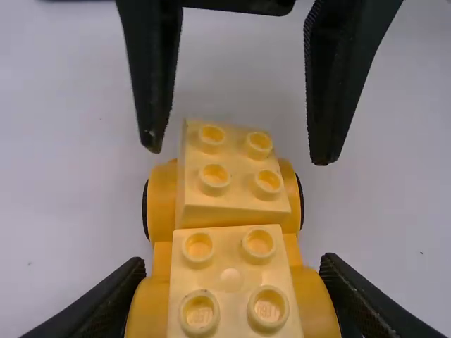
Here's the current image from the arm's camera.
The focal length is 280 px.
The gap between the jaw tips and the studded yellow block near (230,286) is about 26 millimetres.
